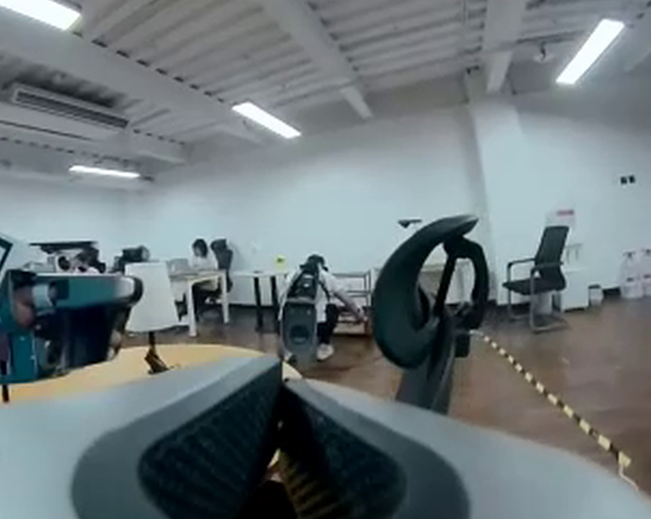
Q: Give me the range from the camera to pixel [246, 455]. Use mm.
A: 101 mm
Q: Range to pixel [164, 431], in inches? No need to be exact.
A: 3 in
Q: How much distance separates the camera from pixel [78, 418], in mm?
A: 67 mm
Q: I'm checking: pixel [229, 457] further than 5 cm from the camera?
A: yep
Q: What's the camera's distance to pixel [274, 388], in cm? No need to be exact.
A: 11 cm
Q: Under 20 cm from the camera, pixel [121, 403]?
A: yep
